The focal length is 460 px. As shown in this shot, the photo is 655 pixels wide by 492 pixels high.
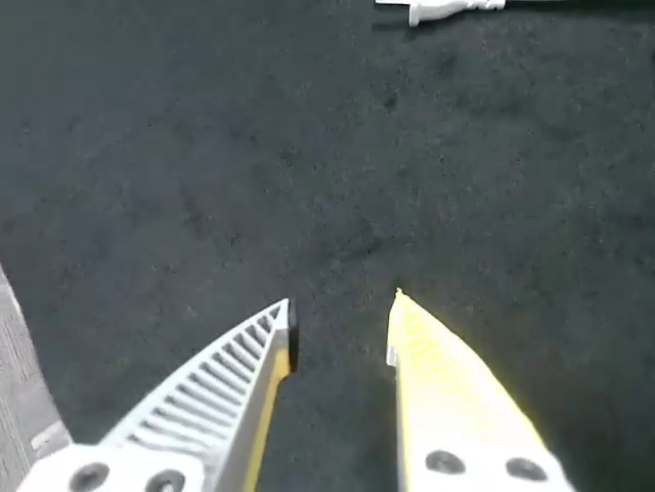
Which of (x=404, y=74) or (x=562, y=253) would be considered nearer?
(x=562, y=253)

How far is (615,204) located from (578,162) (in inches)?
0.77

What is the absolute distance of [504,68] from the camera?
0.188 m

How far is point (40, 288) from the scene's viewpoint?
0.206 metres

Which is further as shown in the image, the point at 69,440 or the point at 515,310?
the point at 69,440

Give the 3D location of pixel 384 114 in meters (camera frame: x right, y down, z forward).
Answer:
(0.028, -0.052, 0.193)

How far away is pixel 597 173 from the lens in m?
0.169

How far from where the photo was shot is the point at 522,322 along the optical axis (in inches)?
6.28

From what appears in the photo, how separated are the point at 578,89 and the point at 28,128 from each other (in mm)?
251

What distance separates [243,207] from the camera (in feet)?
0.642

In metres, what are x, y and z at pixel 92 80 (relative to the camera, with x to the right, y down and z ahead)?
(-0.112, -0.080, 0.233)

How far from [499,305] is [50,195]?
202 mm

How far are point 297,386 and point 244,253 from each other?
0.057 m

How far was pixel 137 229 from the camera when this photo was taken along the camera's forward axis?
20.4 centimetres

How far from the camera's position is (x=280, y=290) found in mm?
182

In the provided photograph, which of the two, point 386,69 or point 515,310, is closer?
point 515,310

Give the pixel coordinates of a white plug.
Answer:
[439, 9]

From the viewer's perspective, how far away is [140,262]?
0.652 ft
